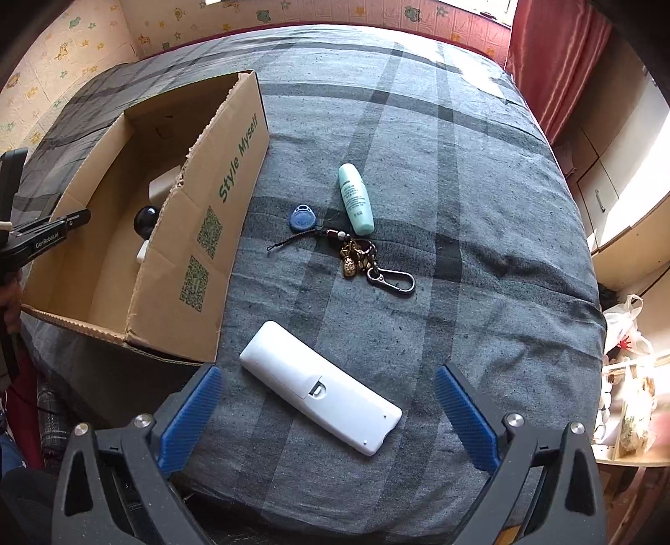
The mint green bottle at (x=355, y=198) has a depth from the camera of 9.3 inches.
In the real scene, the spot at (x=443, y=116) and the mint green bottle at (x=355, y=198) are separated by 10.7 inches, point to point.
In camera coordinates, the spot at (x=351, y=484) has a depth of 6.4 inches.
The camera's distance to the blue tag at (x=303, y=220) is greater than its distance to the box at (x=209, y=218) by 2.8 inches.
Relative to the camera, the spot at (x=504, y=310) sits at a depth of 8.2 inches.
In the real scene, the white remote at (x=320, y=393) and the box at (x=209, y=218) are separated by 6.2 inches, point to point.
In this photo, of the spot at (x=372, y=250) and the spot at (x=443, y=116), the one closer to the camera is the spot at (x=372, y=250).
